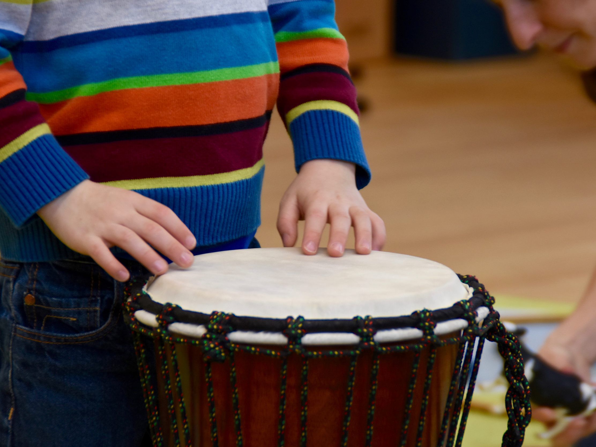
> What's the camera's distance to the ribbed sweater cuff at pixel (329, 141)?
From the look of it, the ribbed sweater cuff at pixel (329, 141) is 37.0 inches from the camera.
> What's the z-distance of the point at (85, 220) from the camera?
The point at (85, 220) sits 32.2 inches from the camera.
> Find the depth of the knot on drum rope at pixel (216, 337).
In this image, the depth of the knot on drum rope at pixel (216, 337) is roughly 29.6 inches.
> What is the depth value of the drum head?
From the look of it, the drum head is 31.0 inches from the camera.
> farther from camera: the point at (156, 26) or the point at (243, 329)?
Seen from the camera, of the point at (156, 26) and the point at (243, 329) the further one is the point at (156, 26).
